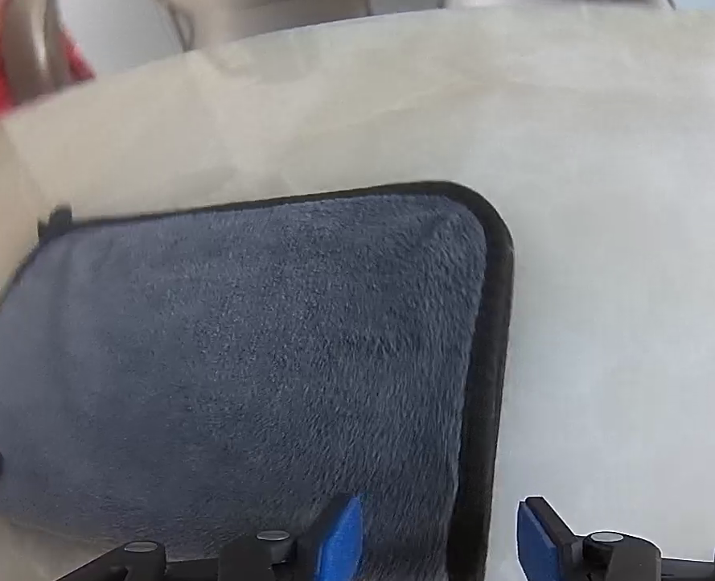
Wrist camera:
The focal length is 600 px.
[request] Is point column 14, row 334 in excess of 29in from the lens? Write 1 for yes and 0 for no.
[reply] 0
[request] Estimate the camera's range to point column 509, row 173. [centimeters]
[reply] 28.5cm
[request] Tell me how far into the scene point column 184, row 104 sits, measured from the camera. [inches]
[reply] 18.0in
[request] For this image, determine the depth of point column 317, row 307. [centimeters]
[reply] 25.6cm
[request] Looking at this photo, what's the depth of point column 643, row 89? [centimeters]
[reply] 31.8cm
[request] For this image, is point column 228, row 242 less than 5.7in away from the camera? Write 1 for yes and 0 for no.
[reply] 0
